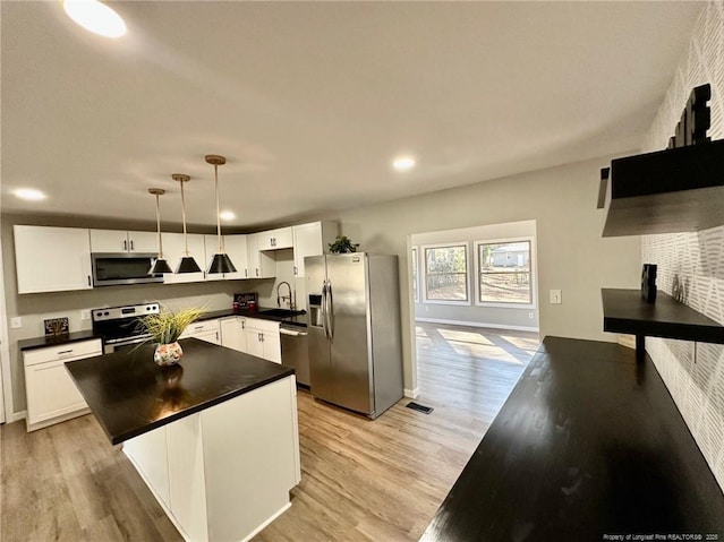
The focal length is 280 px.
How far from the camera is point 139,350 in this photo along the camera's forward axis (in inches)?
106

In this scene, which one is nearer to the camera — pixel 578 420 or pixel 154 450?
pixel 578 420

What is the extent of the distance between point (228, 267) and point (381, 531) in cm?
195

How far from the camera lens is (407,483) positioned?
6.87 ft

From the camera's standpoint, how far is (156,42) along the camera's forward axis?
2.97 ft

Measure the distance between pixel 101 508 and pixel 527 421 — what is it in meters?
2.81

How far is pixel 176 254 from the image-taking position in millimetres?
4142

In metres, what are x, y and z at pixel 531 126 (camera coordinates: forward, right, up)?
(1.62, 0.97, 0.82)

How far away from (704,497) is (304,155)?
2228 mm

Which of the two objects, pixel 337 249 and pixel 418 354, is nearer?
pixel 337 249

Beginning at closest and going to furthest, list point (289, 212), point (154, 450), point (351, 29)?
point (351, 29) → point (154, 450) → point (289, 212)

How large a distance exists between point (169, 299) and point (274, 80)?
4413 mm

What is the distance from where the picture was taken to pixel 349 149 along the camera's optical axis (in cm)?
185

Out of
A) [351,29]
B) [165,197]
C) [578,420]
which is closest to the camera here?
[351,29]

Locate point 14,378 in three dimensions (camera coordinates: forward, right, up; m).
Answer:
(3.21, -3.91, -1.21)

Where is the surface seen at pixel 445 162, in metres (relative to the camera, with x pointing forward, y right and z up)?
(2.15, 0.63, 0.82)

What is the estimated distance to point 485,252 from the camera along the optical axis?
7.09 metres

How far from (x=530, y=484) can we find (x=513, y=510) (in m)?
0.13

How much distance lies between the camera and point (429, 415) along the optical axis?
3.00 meters

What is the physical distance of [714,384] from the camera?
0.83m

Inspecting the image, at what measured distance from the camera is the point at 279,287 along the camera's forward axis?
4.95 m

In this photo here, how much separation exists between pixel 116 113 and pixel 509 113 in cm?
189
